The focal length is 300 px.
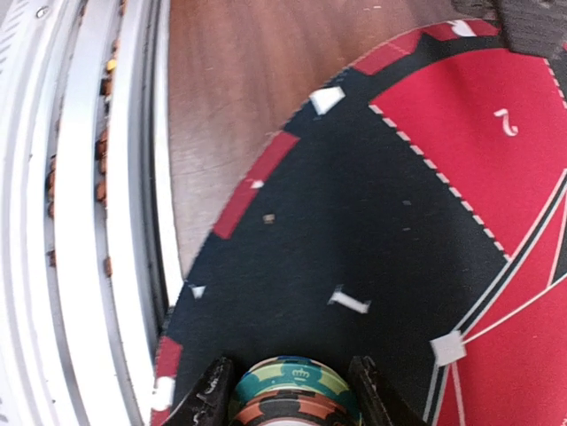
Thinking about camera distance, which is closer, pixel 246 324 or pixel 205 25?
pixel 246 324

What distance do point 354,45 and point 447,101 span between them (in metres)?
0.05

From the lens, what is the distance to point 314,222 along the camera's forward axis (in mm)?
103

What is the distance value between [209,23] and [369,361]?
154mm

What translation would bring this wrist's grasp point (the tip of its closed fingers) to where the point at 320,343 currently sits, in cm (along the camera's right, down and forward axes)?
(1.0, -0.9, 0.4)

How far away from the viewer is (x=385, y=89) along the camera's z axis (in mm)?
112

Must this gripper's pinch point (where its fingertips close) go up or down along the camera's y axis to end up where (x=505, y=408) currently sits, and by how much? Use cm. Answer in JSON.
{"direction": "down", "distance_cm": 3.4}

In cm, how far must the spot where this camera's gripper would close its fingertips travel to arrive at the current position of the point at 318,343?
1.3

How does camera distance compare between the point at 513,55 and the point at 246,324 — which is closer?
the point at 246,324

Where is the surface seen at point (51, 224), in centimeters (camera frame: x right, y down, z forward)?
(-10.5, 0.6, 10.6)

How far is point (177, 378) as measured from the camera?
9.2 centimetres

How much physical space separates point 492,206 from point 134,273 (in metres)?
0.14

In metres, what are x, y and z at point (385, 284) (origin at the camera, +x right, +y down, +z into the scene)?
(0.034, 0.026, 0.099)

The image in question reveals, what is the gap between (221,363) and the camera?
8.6 centimetres

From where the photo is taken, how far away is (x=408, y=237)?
10.2 cm

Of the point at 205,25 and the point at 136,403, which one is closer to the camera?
the point at 136,403

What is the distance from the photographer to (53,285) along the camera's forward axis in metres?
0.10

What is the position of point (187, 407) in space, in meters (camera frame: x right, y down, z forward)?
(-0.025, 0.050, 0.062)

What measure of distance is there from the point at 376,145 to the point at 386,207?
23 millimetres

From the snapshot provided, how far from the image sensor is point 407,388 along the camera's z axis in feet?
0.30

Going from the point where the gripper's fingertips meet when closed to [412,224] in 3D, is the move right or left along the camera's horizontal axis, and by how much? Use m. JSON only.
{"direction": "right", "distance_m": 0.044}

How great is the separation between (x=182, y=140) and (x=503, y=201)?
13.5 cm

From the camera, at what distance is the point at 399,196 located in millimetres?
105

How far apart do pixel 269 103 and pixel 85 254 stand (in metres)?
0.10

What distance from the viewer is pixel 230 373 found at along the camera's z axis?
0.09m
